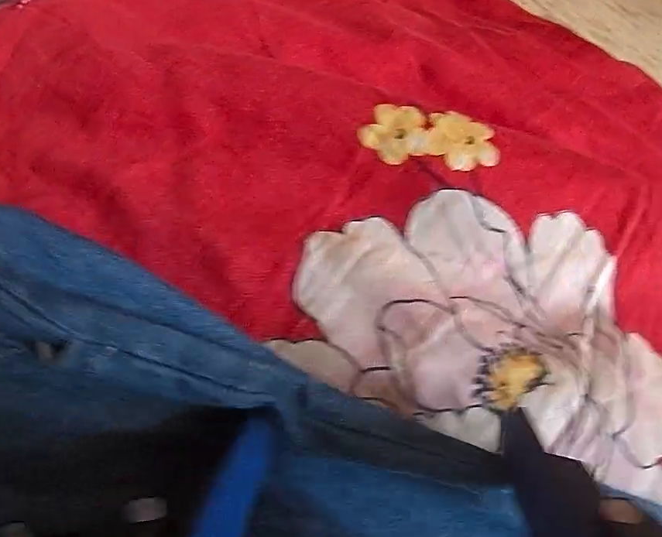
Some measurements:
The spot at pixel (607, 324) has a depth from the camera of 15.1 cm.
The distance from the camera to the spot at pixel (327, 254) is 14.8 cm.
Checking the spot at pixel (118, 520) against the spot at pixel (137, 293), the one with less depth is the spot at pixel (118, 520).
The camera's distance to the spot at pixel (174, 34) comes out to 20.8 cm.
